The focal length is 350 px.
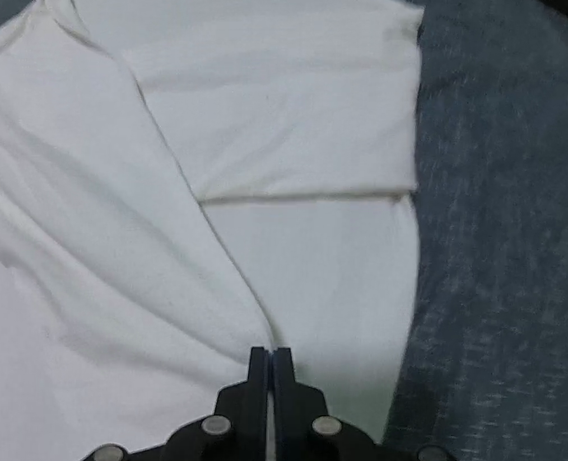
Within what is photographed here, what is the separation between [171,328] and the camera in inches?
5.56

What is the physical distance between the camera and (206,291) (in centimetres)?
15.0

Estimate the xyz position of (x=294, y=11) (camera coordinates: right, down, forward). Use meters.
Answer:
(0.011, -0.194, 0.259)

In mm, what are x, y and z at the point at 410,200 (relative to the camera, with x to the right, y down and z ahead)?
(71, -18, 185)

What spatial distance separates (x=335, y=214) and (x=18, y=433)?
20.4cm

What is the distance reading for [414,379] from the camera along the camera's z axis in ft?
0.491

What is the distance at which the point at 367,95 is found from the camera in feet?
0.663

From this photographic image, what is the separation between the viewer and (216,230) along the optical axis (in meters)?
0.168

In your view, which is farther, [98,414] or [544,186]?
[544,186]

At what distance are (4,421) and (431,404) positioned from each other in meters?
0.223

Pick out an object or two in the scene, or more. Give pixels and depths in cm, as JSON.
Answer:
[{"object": "white long-sleeved shirt", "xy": [269, 99], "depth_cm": 20.2}]

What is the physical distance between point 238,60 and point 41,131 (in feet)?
0.470

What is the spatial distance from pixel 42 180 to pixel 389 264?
0.203 meters

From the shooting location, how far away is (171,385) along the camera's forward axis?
0.132 meters

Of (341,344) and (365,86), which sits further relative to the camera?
(365,86)

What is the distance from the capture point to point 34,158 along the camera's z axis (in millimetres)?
175

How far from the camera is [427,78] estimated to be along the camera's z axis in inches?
9.65

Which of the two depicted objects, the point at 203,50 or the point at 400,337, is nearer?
the point at 400,337
